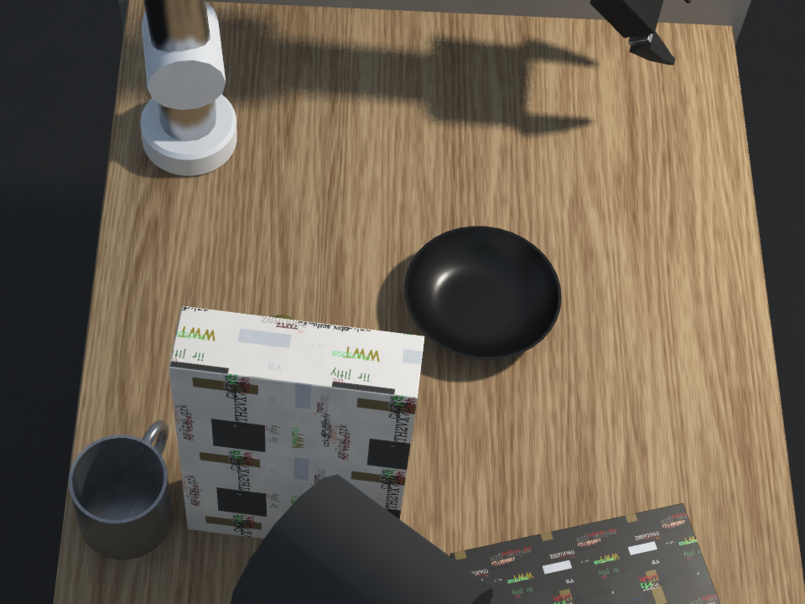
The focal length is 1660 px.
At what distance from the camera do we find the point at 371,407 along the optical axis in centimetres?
126.0

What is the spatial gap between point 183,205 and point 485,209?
1.004ft

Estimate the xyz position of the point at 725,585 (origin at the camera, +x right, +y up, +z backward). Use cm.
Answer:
(29.1, -25.5, -149.5)

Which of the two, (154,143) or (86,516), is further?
(154,143)

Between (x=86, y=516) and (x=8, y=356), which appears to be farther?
(x=8, y=356)

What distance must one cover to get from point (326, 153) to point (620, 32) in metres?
0.33

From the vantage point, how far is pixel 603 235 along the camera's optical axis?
66.49 inches

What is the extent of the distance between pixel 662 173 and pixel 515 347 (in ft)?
0.92

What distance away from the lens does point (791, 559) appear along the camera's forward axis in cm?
151.3

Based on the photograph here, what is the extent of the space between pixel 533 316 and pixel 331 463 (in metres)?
0.35

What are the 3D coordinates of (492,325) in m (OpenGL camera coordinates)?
(0.088, -0.023, -1.619)

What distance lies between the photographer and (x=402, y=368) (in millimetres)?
1253

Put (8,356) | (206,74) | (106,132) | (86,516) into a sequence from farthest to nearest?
1. (106,132)
2. (8,356)
3. (206,74)
4. (86,516)

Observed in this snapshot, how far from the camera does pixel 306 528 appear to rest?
0.90m

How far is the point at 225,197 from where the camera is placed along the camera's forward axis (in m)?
1.69

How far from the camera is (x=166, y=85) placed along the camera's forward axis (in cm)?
157.8

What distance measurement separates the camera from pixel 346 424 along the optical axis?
1288mm
